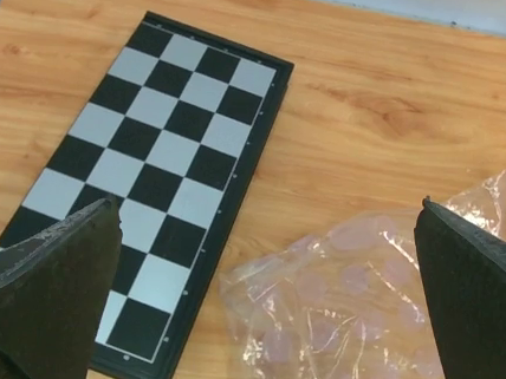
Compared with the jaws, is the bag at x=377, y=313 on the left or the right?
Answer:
Right.
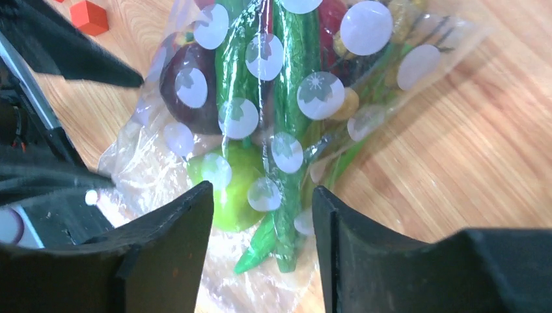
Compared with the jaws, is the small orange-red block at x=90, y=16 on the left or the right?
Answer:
Left.
